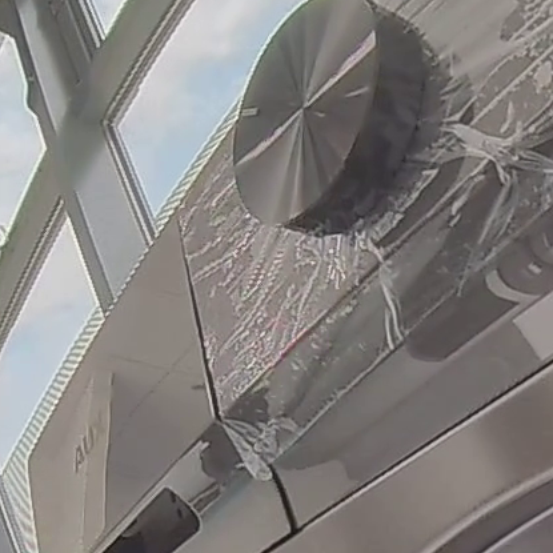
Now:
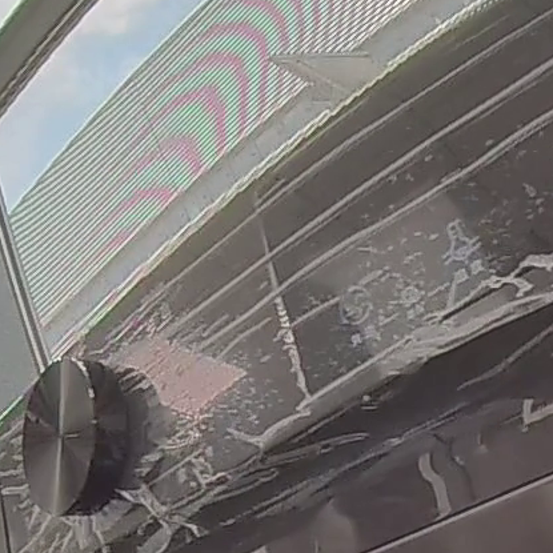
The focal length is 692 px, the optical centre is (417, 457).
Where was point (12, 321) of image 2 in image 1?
hidden
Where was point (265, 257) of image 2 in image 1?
out of view
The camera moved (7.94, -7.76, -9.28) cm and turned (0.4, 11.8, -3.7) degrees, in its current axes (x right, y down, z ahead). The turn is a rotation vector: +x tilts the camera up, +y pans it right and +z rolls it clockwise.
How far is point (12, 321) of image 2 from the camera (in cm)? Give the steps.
Match in image 1: hidden, so can't triangulate
Estimated depth ~ 142.9 cm
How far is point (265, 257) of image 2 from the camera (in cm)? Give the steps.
Match in image 1: out of view, so can't triangulate
Estimated depth ~ 20.3 cm
